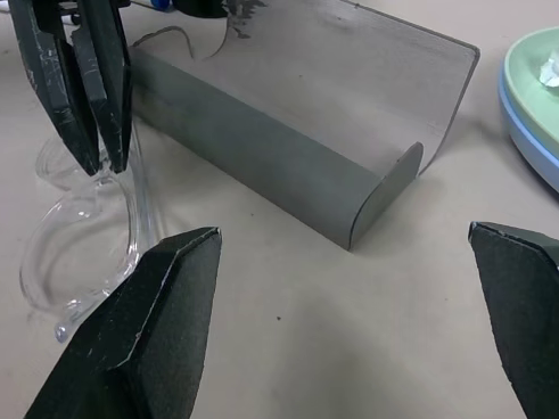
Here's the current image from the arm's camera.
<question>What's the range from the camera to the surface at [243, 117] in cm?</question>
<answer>18.5 centimeters</answer>
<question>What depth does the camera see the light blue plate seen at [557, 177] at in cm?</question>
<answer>18.2 centimeters</answer>
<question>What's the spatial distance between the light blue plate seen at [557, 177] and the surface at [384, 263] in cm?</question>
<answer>8.3 centimeters</answer>
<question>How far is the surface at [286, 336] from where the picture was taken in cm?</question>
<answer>15.4 centimeters</answer>
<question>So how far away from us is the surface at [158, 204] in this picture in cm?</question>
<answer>19.2 centimeters</answer>
